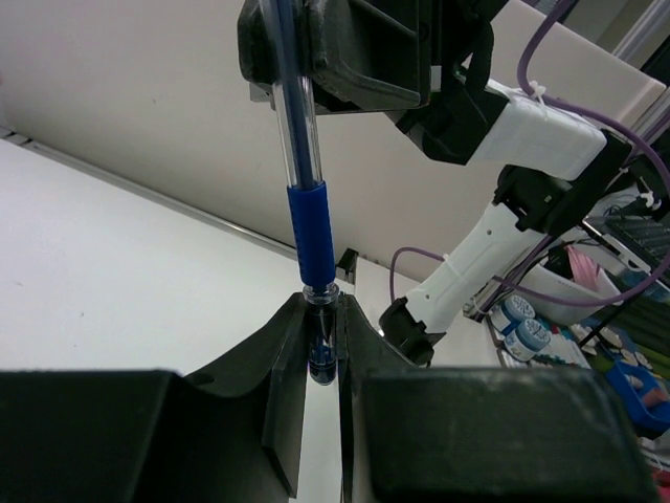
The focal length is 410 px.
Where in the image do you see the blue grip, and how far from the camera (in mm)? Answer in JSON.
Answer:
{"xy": [312, 224], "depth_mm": 110}

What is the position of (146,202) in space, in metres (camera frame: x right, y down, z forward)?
(-0.360, -0.092, 0.761)

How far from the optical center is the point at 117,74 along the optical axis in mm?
730

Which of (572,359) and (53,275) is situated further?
(572,359)

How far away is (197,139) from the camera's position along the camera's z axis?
0.796 m

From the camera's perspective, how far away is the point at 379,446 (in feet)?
0.106

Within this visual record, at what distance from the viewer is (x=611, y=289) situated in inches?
40.50

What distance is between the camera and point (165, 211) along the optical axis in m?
0.767

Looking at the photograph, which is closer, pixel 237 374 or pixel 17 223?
pixel 237 374

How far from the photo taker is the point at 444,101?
10.35 inches

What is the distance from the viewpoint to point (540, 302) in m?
1.000

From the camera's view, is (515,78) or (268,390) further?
(515,78)

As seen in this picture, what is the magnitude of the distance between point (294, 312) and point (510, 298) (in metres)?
0.880

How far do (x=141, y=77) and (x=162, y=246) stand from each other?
31.1 centimetres

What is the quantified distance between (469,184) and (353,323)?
767 mm

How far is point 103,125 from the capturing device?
789mm

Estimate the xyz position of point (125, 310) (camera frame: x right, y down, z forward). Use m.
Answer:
(-0.302, 0.083, 0.575)

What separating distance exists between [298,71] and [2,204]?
0.724 m
